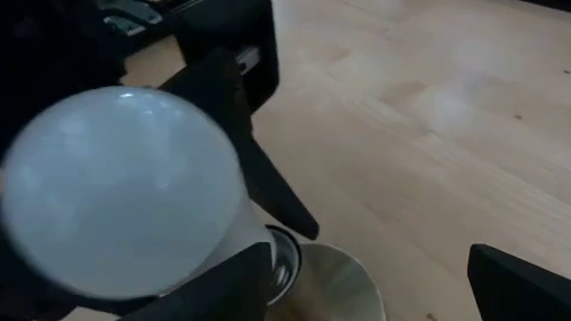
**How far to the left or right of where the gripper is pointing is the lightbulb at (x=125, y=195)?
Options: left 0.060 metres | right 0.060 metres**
left 0.060 metres

